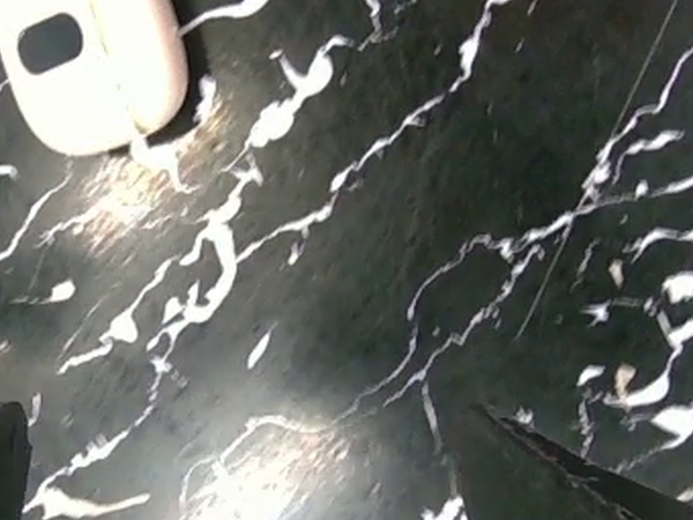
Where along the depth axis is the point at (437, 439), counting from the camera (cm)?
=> Roughly 21.6 cm.
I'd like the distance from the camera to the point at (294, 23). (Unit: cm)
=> Roughly 21.0 cm.
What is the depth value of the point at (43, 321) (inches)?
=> Roughly 8.8 in.
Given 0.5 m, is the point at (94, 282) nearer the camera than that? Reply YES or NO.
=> YES.
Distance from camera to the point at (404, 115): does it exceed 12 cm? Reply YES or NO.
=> YES.
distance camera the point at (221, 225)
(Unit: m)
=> Roughly 0.216 m.
